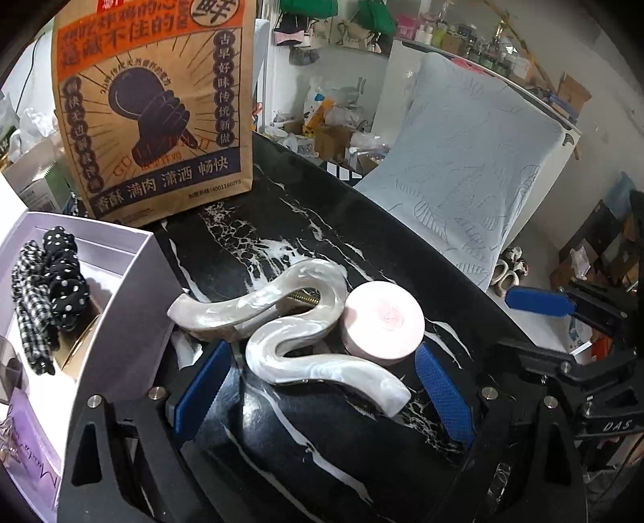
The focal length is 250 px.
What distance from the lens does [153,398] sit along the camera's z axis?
0.201ft

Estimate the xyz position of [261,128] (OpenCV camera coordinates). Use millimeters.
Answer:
(-463, -1128, 1659)

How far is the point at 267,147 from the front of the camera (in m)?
0.28

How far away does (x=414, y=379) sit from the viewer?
135 mm

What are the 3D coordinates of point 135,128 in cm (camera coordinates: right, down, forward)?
(-13.2, -10.3, 11.6)

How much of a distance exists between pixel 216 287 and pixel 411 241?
6.46 inches

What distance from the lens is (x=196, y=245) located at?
176 millimetres

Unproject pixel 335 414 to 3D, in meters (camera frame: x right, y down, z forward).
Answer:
(0.008, 0.078, 0.120)

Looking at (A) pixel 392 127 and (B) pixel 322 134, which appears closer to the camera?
(A) pixel 392 127

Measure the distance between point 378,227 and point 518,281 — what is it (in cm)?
146.9

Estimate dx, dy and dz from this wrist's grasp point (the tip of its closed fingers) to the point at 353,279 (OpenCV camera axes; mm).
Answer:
(23, -30, 44)

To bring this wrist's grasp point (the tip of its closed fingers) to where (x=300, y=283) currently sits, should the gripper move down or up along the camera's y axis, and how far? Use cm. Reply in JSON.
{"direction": "up", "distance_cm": 2.9}

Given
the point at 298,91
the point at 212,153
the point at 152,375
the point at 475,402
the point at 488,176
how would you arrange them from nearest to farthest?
the point at 475,402, the point at 152,375, the point at 212,153, the point at 488,176, the point at 298,91

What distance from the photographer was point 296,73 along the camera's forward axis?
57.83 inches

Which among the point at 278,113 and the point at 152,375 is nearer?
the point at 152,375

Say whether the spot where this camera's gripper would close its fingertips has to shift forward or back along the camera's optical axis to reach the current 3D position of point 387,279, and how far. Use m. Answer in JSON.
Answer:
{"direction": "forward", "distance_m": 0.049}

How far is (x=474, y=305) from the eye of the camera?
17.6 cm

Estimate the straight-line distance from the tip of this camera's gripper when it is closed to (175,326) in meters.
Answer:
0.09

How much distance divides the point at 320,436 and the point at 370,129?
1.83 metres

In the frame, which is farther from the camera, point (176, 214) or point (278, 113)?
point (278, 113)

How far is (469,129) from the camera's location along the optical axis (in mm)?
484

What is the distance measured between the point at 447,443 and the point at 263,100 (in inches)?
79.57

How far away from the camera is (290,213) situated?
20.9 centimetres

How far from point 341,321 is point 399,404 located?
55 mm

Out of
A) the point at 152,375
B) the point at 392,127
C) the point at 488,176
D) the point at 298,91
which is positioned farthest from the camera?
the point at 298,91

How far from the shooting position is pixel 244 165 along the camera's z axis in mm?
195

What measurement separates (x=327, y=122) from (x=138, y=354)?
73.27 inches
